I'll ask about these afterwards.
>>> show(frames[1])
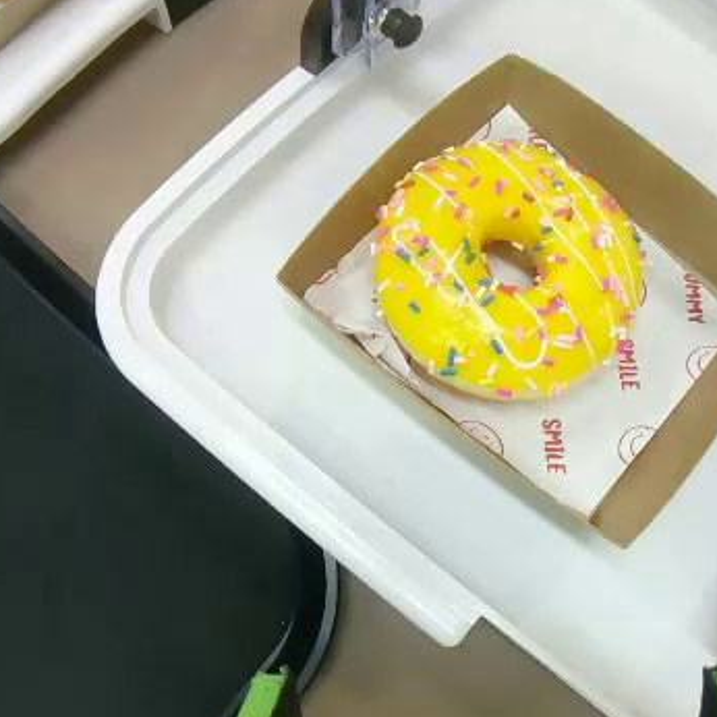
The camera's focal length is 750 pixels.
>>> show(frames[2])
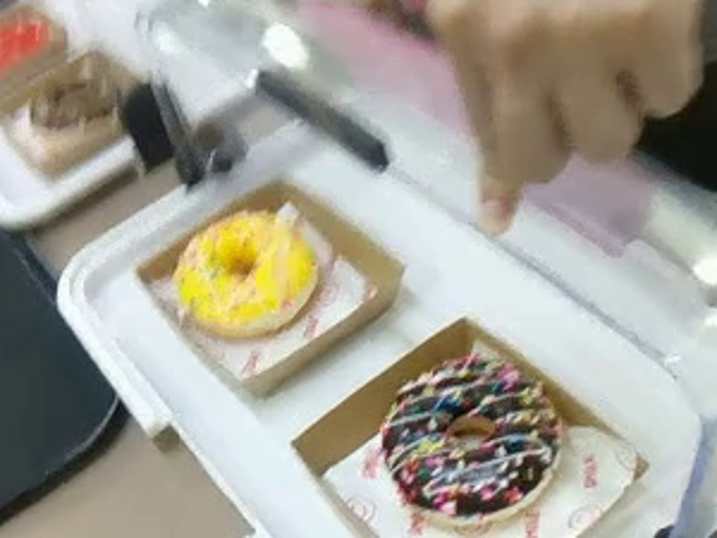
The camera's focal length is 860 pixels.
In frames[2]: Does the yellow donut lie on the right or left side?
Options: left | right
left
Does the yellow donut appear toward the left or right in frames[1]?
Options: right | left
right
